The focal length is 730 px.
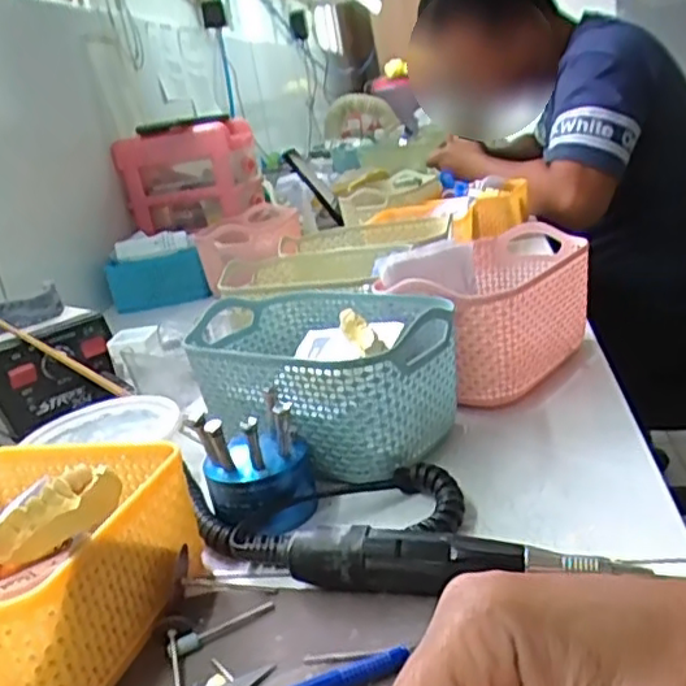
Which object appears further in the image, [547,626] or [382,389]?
[382,389]

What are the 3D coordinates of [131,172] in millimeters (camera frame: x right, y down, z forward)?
(-322, -261, 1114)

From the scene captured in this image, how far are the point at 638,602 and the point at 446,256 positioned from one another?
42.7 cm

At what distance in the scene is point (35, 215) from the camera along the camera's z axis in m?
1.098

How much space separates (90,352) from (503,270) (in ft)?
1.169

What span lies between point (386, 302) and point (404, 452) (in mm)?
123

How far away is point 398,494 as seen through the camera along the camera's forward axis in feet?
1.348

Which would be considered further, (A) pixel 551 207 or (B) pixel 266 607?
(A) pixel 551 207

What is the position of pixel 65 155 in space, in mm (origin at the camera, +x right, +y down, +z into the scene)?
(-420, -284, 1107)

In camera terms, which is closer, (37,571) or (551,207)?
(37,571)

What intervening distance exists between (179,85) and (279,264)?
2.948ft

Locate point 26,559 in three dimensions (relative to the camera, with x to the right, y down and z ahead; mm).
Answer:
(-139, 95, 321)

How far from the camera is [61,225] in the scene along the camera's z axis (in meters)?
1.098

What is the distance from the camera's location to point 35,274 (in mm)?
1079

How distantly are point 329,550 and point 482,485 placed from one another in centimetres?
11.6

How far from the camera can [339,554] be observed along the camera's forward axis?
327 mm

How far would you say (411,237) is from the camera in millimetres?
811

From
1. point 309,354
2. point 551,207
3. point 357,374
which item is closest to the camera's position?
point 357,374

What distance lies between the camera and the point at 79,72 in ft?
3.562

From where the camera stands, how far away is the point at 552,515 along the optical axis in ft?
1.225

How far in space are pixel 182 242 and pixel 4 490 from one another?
22.63 inches

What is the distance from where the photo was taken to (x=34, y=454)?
40.0cm

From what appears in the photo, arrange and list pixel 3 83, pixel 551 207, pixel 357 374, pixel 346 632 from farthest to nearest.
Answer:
pixel 551 207 → pixel 3 83 → pixel 357 374 → pixel 346 632
